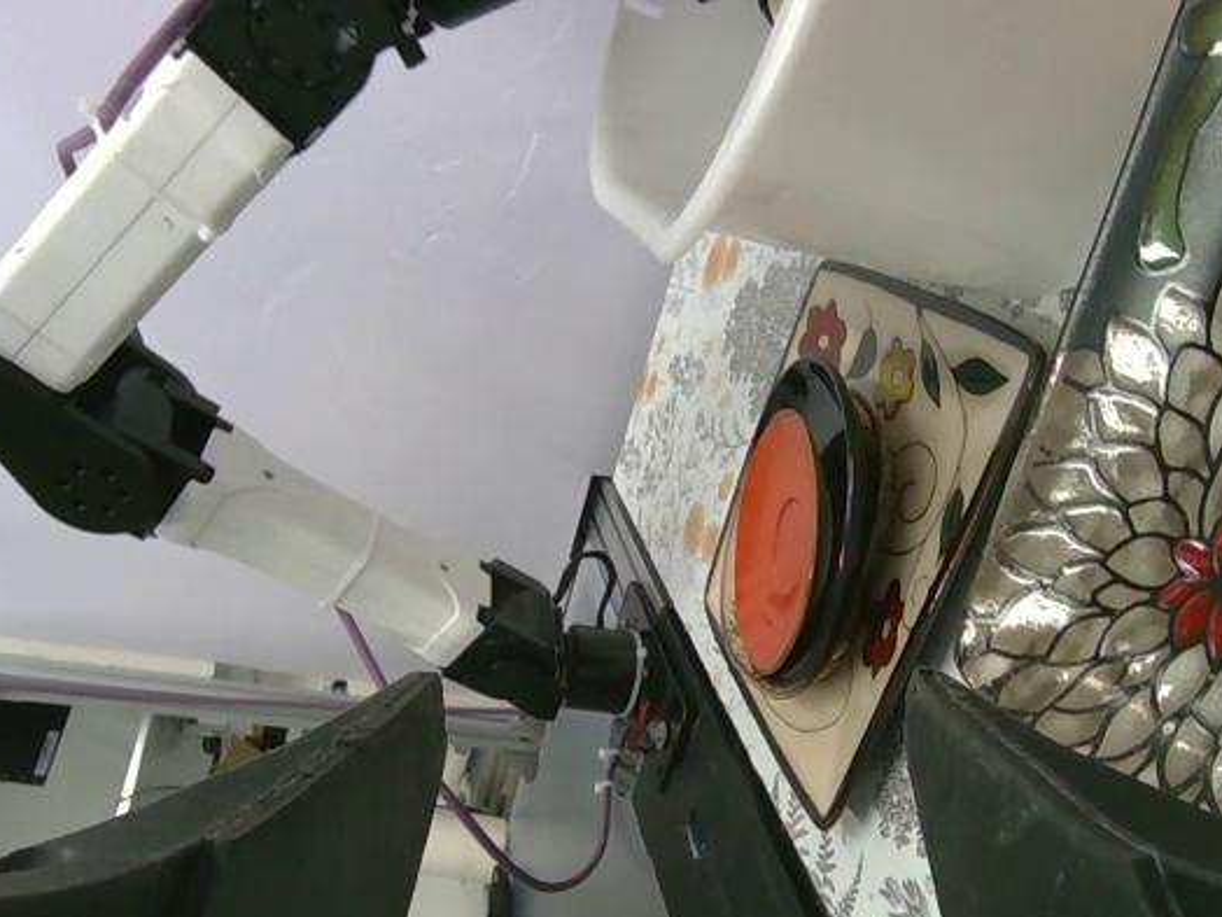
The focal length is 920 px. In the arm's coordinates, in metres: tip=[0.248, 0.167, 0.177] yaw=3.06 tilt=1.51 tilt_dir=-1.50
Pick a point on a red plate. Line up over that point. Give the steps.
Red plate: pixel (773, 535)
Spot straight below the gripper: (1191, 775)
Offset right in the picture ~ -0.191 m
Offset up in the picture ~ 0.176 m
Picture right, in the arm's axes = (cos(yaw), sin(yaw)) = (cos(3.06), sin(3.06)) = (-0.997, 0.082)
Picture up, in the arm's axes = (-sin(yaw), cos(yaw)) = (-0.082, -0.997)
Move = offset right * picture right + offset up * picture up = -0.191 * (-0.997, 0.082) + 0.176 * (-0.082, -0.997) = (0.176, -0.191) m
New position = tip + move = (0.248, 0.167) + (0.176, -0.191) = (0.424, -0.024) m
Distance to move = sqrt(0.176**2 + (-0.191)**2) = 0.260 m
Lined up to begin with (within 0.02 m)? 0.260 >= 0.02, so no
